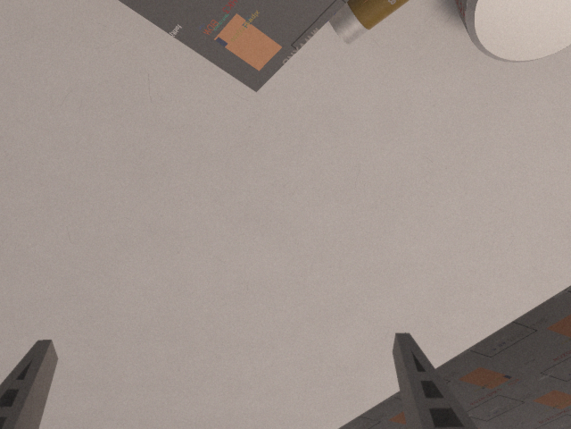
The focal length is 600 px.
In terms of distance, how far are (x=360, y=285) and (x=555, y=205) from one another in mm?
197

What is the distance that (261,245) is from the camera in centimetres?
56.1

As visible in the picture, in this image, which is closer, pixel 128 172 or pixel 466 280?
pixel 128 172

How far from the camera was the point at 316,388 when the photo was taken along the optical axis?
78.8 cm

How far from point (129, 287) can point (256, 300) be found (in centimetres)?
13.0

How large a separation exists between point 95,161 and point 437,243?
1.045 ft

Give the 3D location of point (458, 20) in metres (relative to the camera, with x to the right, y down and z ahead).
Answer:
(0.113, -0.127, 0.397)

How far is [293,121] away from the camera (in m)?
0.452

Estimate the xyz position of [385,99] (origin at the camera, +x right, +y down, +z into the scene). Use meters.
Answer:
(0.073, -0.084, 0.442)

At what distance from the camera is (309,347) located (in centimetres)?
70.7

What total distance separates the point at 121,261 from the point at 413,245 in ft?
0.908

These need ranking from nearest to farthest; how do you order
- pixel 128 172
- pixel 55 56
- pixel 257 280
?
pixel 55 56, pixel 128 172, pixel 257 280

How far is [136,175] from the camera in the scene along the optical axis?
48.5 centimetres

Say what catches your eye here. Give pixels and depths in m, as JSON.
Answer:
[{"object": "battery", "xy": [361, 17], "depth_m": 0.363}]

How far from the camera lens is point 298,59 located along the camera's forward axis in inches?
16.23

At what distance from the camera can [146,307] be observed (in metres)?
0.628

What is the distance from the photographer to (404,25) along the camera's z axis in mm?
398
